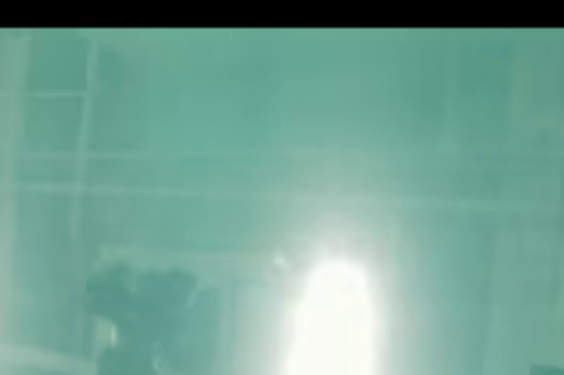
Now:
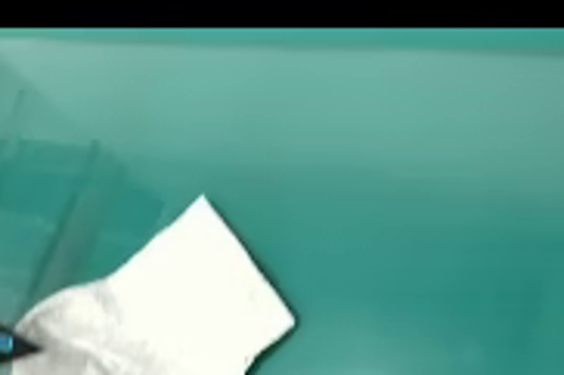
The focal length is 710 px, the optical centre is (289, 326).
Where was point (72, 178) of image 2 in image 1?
out of view
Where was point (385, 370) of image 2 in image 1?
[255, 122]
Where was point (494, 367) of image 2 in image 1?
[391, 79]
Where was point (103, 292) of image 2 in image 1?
out of view
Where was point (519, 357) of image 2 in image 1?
[421, 57]
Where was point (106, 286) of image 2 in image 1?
out of view
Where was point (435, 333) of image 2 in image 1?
[308, 54]
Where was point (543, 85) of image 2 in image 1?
out of view
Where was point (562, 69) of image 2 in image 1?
out of view
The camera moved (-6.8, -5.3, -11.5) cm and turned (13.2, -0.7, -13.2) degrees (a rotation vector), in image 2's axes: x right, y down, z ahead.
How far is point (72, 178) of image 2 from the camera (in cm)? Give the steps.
Match in image 1: out of view, so can't triangulate
Depth ~ 69.2 cm
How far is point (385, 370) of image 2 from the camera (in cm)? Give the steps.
Match in image 1: (255, 122)
Lens distortion: small
Corrected for the turn = (255, 122) rotated by (-13.2, 0.7, 13.2) degrees = (292, 288)
Parallax in x = 292 - 385 = -93 px
Pixels from centre = 292 - 289 = 3 px
Depth = (focal length * move right - pixels from centre * move ahead) / parallax = (710 * (-6.8) - 3 * (-11.5)) / (-93) = (-4828 - (-34.5)) / (-93) = -4793.5 / (-93) = 51.5 cm
